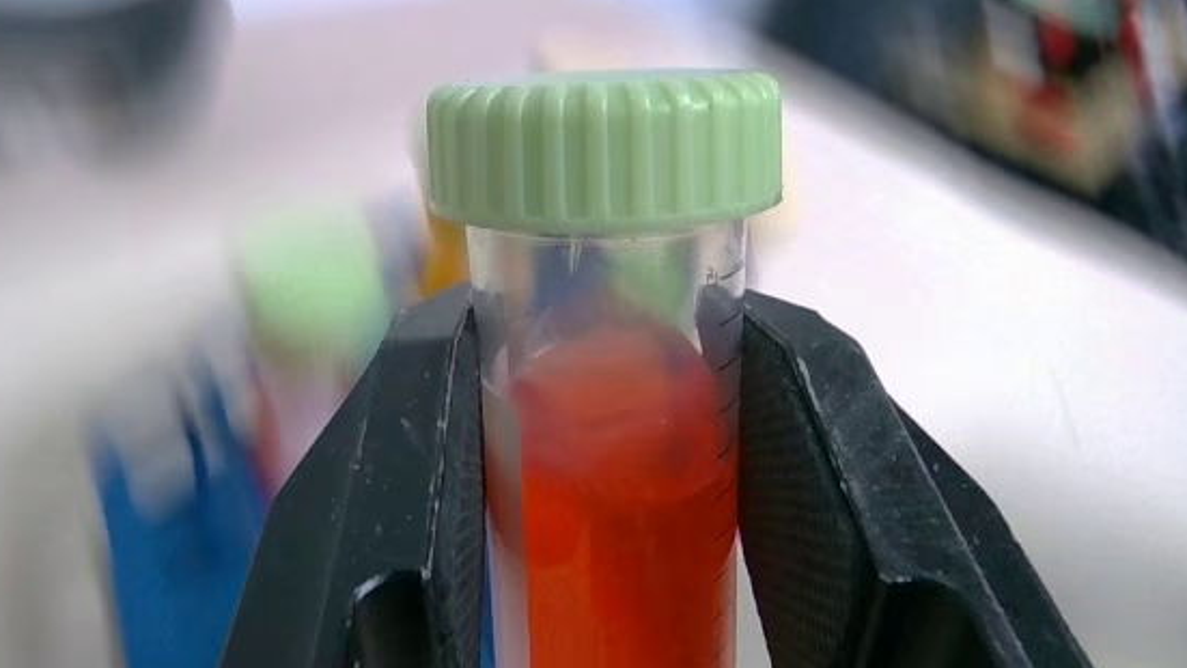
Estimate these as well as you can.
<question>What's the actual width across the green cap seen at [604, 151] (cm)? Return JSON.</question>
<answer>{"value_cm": 1.3}</answer>
